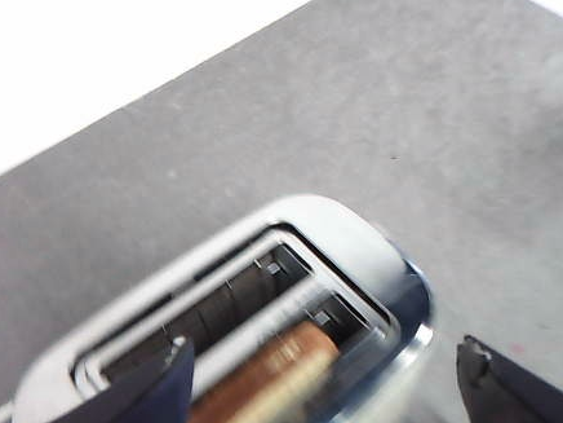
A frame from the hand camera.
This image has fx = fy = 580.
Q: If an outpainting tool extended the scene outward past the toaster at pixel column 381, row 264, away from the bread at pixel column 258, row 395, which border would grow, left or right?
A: right
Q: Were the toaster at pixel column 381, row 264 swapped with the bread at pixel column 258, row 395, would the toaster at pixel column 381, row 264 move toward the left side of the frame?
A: yes
